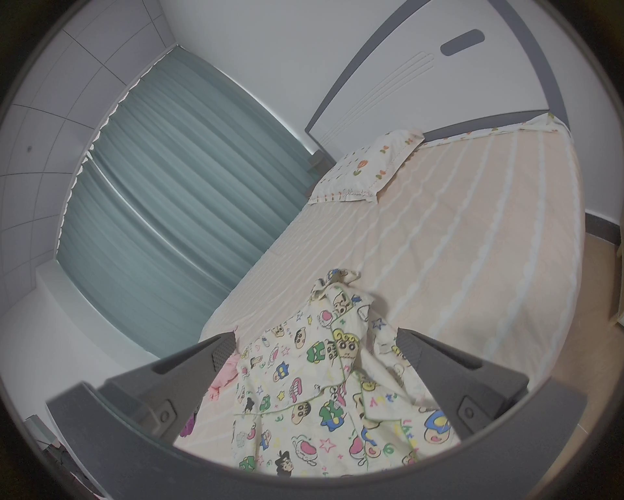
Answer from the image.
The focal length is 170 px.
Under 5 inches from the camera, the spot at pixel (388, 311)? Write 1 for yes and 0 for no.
0

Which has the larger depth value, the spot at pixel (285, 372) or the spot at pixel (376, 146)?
spot at pixel (376, 146)

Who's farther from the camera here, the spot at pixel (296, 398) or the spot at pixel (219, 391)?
spot at pixel (219, 391)

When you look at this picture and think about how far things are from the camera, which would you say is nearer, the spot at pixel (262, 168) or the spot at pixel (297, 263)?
spot at pixel (297, 263)

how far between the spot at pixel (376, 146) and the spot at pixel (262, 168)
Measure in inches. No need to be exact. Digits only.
48

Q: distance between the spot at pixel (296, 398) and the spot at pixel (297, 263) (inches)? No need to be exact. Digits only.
20

